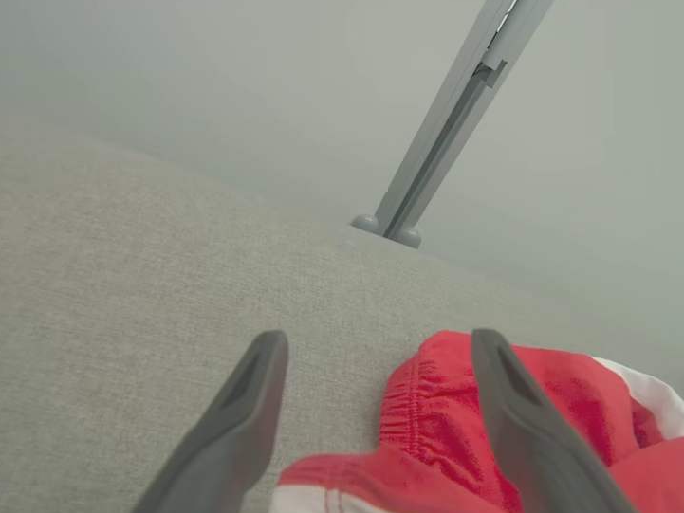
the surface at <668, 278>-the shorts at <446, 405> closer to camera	the shorts at <446, 405>
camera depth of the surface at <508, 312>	35.3 cm
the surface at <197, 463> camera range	6.8 cm
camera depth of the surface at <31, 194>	25.1 cm
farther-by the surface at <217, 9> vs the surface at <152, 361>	36.1 cm
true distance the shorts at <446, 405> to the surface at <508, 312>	19.3 cm
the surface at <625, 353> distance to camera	38.3 cm
